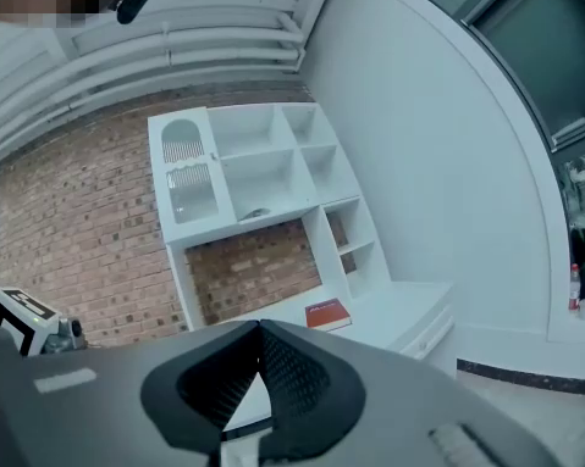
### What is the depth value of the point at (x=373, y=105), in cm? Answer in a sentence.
Along the camera's viewing axis, the point at (x=373, y=105) is 100.4 cm out.

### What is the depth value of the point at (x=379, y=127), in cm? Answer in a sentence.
Along the camera's viewing axis, the point at (x=379, y=127) is 103.0 cm out.

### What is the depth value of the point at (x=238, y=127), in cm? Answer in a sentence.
Along the camera's viewing axis, the point at (x=238, y=127) is 98.2 cm out.

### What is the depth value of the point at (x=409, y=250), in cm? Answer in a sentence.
Along the camera's viewing axis, the point at (x=409, y=250) is 109.9 cm out.

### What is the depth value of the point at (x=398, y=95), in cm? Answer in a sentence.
Along the camera's viewing axis, the point at (x=398, y=95) is 84.1 cm out.

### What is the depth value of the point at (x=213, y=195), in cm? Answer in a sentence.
Along the camera's viewing axis, the point at (x=213, y=195) is 70.1 cm out.

